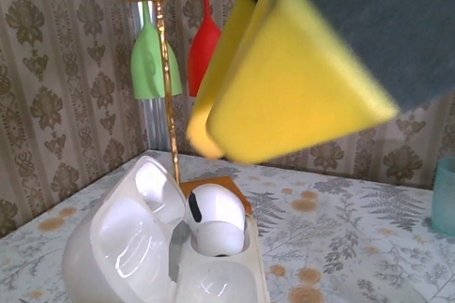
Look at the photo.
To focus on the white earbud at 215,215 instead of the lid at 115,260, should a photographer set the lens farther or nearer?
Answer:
Farther
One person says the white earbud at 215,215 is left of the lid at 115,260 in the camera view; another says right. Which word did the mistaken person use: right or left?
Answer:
Left
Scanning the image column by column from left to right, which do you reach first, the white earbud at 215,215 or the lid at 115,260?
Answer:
The lid
